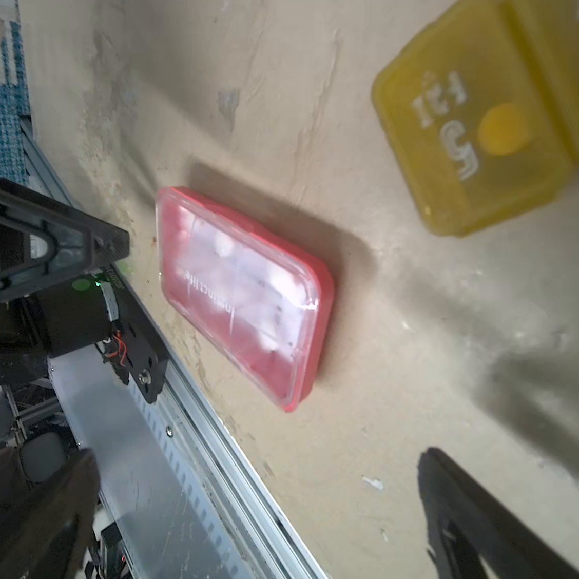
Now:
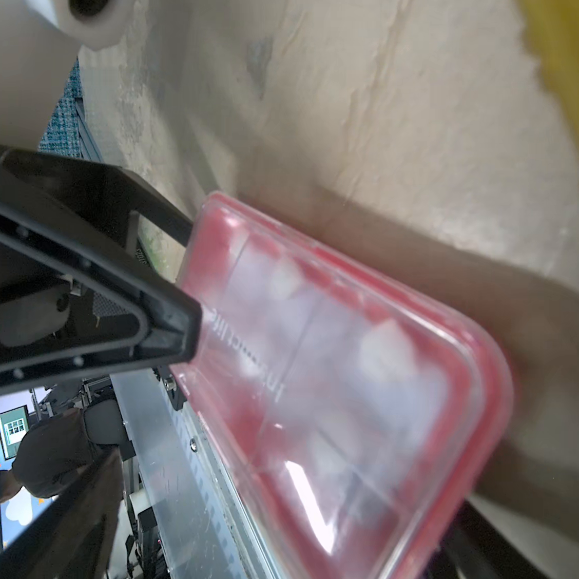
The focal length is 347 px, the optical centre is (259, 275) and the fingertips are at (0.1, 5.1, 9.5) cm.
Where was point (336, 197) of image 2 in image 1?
[290, 201]
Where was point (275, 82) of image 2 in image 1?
[242, 121]
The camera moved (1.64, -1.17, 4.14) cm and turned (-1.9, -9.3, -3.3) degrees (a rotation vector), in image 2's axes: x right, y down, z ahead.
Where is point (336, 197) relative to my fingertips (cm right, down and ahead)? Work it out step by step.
In image 1: (290, 201)
Lens distortion: small
Without the rotation = (290, 201) rotated by (1.9, 9.3, 3.3) degrees = (353, 190)
Shift in x = 353 − 336 = 17 px
Pixels from centre = 353 − 259 = 94 px
Depth = (focal length × move right − pixels from centre × move ahead) / shift = (347 × 1.64 − 94 × 4.14) / 17 = (569.08 − 389.16) / 17 = 179.92 / 17 = 10.6 cm
Right of the camera ≈ 2.4 cm
Down from the camera ≈ -2.2 cm
Offset = (right, down, depth) − fingertips = (2.4, -2.2, 10.6) − (0.1, 5.1, 9.5) = (2.3, -7.3, 1.1) cm
Between the fingers? no
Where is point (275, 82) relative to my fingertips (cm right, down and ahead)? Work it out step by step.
In image 1: (242, 121)
Lens distortion: small
Without the rotation = (242, 121) rotated by (1.9, 9.3, 3.3) degrees = (308, 107)
Shift in x = 308 − 275 = 33 px
Pixels from centre = 308 − 259 = 49 px
Depth = (focal length × move right − pixels from centre × move ahead) / shift = (347 × 1.64 − 49 × 4.14) / 33 = (569.08 − 202.86) / 33 = 366.22 / 33 = 11.1 cm
Right of the camera ≈ 0.5 cm
Down from the camera ≈ -5.8 cm
Offset = (right, down, depth) − fingertips = (0.5, -5.8, 11.1) − (0.1, 5.1, 9.5) = (0.4, -10.9, 1.6) cm
Between the fingers? no
